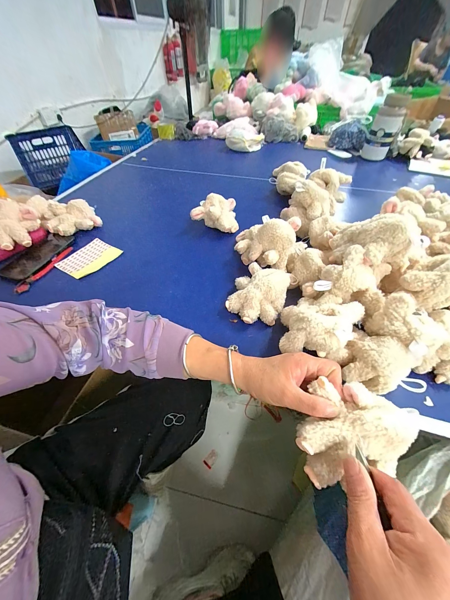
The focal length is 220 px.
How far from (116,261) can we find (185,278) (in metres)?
0.177

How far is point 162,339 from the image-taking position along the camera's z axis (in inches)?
12.18

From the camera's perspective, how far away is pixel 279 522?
0.611 metres

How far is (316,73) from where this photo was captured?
1.214 metres

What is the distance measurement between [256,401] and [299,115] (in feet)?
4.557

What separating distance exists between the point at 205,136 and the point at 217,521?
1.542 meters

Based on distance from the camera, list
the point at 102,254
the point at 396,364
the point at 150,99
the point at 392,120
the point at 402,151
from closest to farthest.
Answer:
the point at 396,364 < the point at 102,254 < the point at 392,120 < the point at 402,151 < the point at 150,99

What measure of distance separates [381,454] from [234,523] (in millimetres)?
607

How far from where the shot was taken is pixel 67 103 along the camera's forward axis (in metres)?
1.538

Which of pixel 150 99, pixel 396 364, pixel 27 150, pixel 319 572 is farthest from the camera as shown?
pixel 150 99

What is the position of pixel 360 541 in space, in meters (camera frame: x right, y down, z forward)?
(0.104, 0.185, 0.168)

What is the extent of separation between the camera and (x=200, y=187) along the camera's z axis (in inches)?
30.68

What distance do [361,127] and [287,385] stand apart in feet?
4.012

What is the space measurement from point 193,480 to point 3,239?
2.681 feet

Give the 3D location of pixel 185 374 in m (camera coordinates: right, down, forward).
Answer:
(-0.057, 0.108, 0.317)

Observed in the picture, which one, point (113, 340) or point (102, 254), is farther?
point (102, 254)

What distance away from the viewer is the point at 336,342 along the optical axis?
305 millimetres

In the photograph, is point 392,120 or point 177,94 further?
point 177,94

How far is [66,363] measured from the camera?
0.268m

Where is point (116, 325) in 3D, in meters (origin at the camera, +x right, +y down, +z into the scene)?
(-0.154, 0.036, 0.312)

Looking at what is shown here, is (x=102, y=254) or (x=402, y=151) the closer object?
(x=102, y=254)

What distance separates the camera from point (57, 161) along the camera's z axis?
1.193 metres

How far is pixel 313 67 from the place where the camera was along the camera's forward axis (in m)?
1.186
